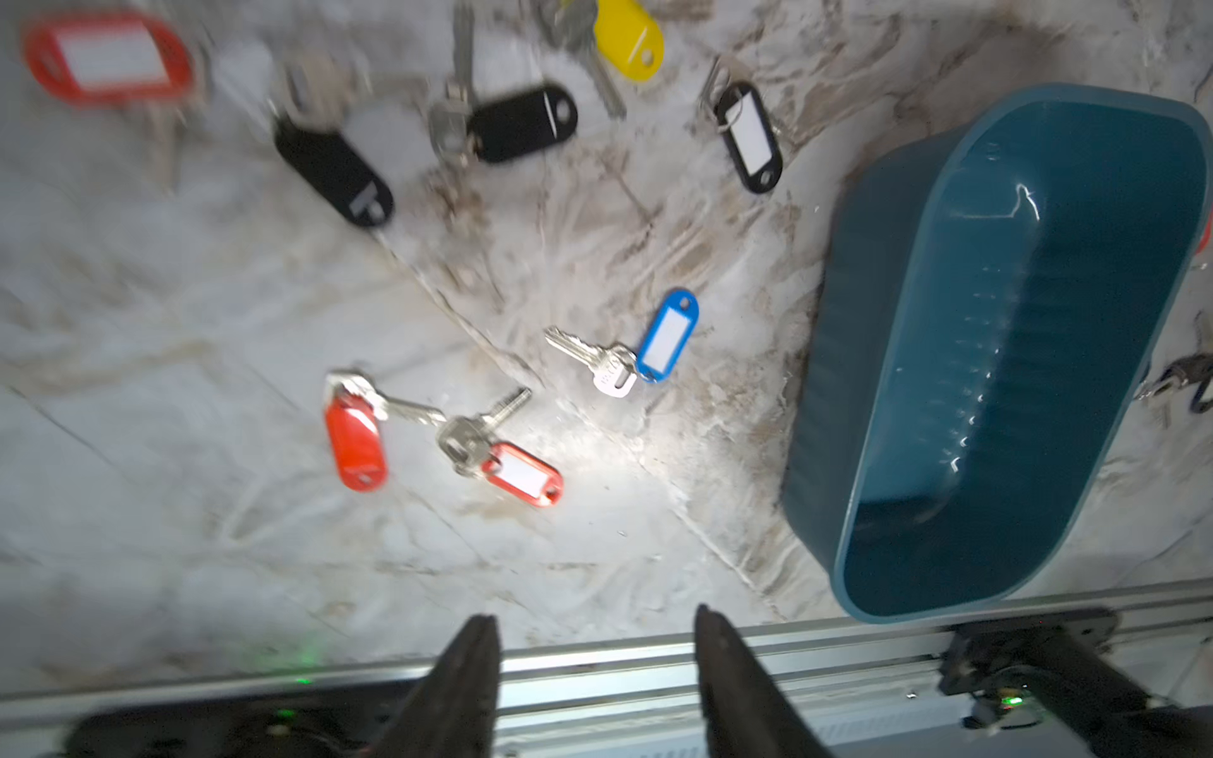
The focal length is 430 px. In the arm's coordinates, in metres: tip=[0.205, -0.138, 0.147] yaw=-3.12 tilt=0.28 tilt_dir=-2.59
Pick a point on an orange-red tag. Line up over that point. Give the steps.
Orange-red tag: pixel (103, 59)
Spot straight below the gripper: (536, 407)
Offset right in the image ≈ -0.143 m
Offset up in the image ≈ 0.136 m
Image right, in the arm's axes = (cos(yaw), sin(yaw)) = (cos(-3.12), sin(-3.12)) = (-1.000, -0.022)
Image up, in the arm's axes = (-sin(yaw), cos(yaw)) = (0.022, -1.000)
Move = offset right · image right + offset up · image up = -0.143 · (-1.000, -0.022) + 0.136 · (0.022, -1.000) = (0.146, -0.133) m
New position = tip + move = (0.205, -0.138) + (0.146, -0.133) = (0.351, -0.271) m
Length of the move = √(0.146² + (-0.133)²) = 0.197 m
Lined up to begin with (within 0.02 m)? 0.197 ≥ 0.02, so no
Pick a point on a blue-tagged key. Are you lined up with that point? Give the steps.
Blue-tagged key: pixel (676, 319)
Spot straight below the gripper: (536, 407)
Offset right in the image ≈ 0.073 m
Offset up in the image ≈ 0.041 m
Image right, in the arm's axes = (cos(yaw), sin(yaw)) = (cos(-3.12), sin(-3.12)) = (-1.000, -0.022)
Image up, in the arm's axes = (-sin(yaw), cos(yaw)) = (0.022, -1.000)
Move = offset right · image right + offset up · image up = 0.073 · (-1.000, -0.022) + 0.041 · (0.022, -1.000) = (-0.072, -0.043) m
New position = tip + move = (0.205, -0.138) + (-0.072, -0.043) = (0.133, -0.181) m
Length of the move = √((-0.072)² + (-0.043)²) = 0.084 m
Lined up (within 0.02 m)? 0.084 ≥ 0.02, so no
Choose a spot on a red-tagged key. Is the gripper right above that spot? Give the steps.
Red-tagged key: pixel (515, 472)
Spot straight below the gripper: (536, 407)
Offset right in the image ≈ -0.014 m
Offset up in the image ≈ -0.032 m
Image right, in the arm's axes = (cos(yaw), sin(yaw)) = (cos(-3.12), sin(-3.12)) = (-1.000, -0.022)
Image up, in the arm's axes = (-sin(yaw), cos(yaw)) = (0.022, -1.000)
Move = offset right · image right + offset up · image up = -0.014 · (-1.000, -0.022) + (-0.032) · (0.022, -1.000) = (0.013, 0.032) m
New position = tip + move = (0.205, -0.138) + (0.013, 0.032) = (0.218, -0.106) m
Length of the move = √(0.013² + 0.032²) = 0.035 m
Lined up (within 0.02 m)? 0.035 ≥ 0.02, so no
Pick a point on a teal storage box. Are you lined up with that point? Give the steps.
Teal storage box: pixel (1017, 232)
Spot straight below the gripper: (536, 407)
Offset right in the image ≈ 0.282 m
Offset up in the image ≈ 0.081 m
Image right, in the arm's axes = (cos(yaw), sin(yaw)) = (cos(-3.12), sin(-3.12)) = (-1.000, -0.022)
Image up, in the arm's axes = (-sin(yaw), cos(yaw)) = (0.022, -1.000)
Move = offset right · image right + offset up · image up = 0.282 · (-1.000, -0.022) + 0.081 · (0.022, -1.000) = (-0.280, -0.087) m
New position = tip + move = (0.205, -0.138) + (-0.280, -0.087) = (-0.075, -0.225) m
Length of the move = √((-0.280)² + (-0.087)²) = 0.293 m
Lined up (within 0.02 m)? 0.293 ≥ 0.02, so no
